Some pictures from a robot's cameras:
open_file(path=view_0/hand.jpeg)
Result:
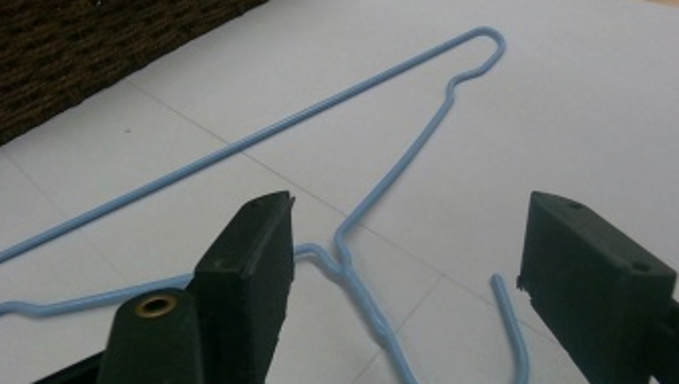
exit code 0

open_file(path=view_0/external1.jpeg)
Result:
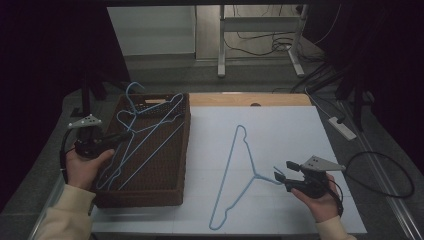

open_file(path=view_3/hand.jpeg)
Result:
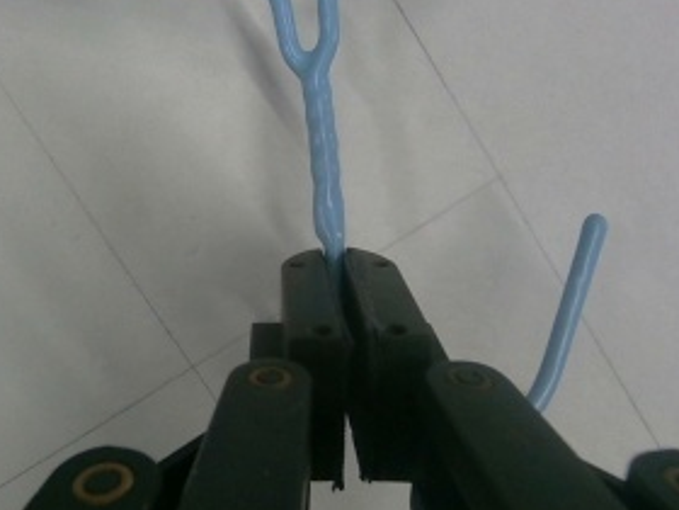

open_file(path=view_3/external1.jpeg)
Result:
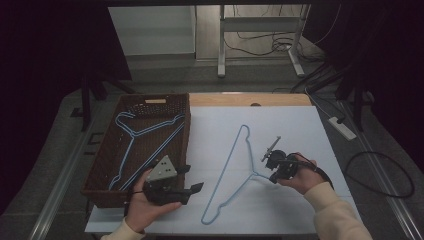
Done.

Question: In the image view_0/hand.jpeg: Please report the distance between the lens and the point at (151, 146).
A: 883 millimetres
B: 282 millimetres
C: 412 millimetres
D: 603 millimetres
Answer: B

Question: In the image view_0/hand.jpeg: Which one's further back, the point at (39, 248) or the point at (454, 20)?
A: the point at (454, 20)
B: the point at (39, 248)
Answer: A

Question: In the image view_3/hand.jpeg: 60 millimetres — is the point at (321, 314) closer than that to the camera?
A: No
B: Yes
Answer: A

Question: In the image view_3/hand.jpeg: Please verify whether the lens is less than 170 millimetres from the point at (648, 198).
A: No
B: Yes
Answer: B

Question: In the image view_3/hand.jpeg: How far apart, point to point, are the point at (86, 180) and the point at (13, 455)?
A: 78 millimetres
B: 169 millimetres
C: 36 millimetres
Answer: A

